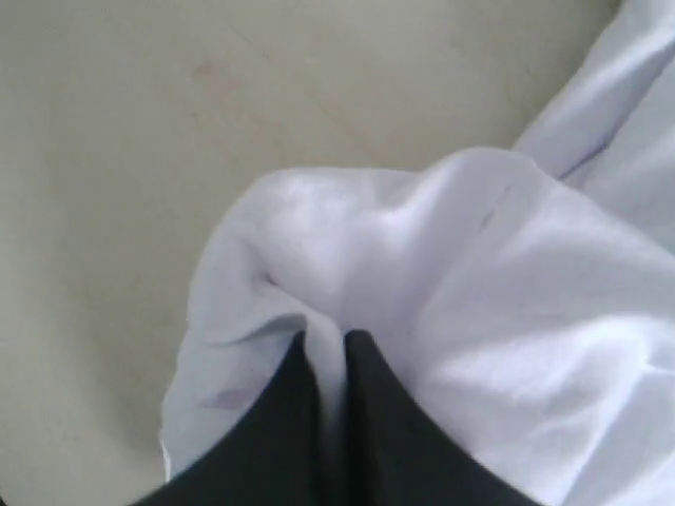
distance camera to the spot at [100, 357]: 10 inches
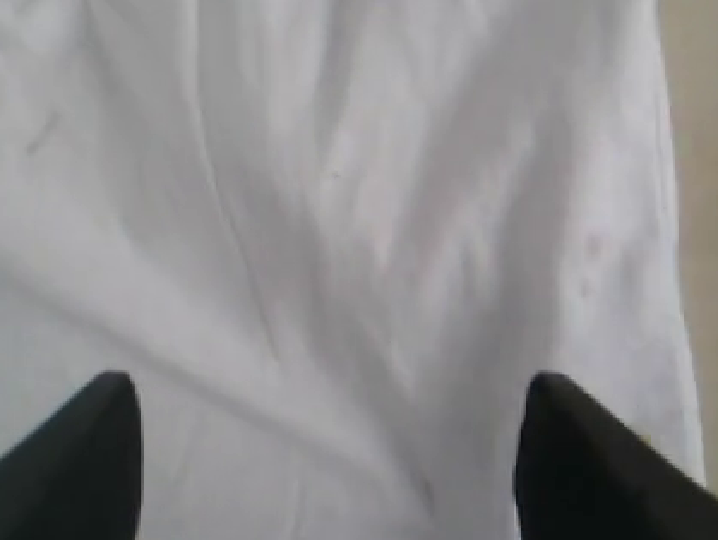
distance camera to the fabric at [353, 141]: 9 inches
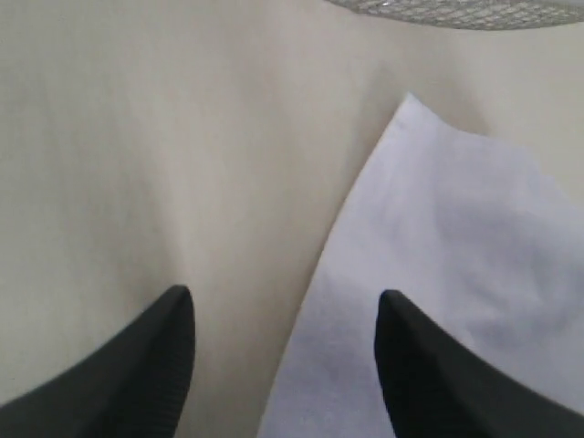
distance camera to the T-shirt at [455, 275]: 6 inches
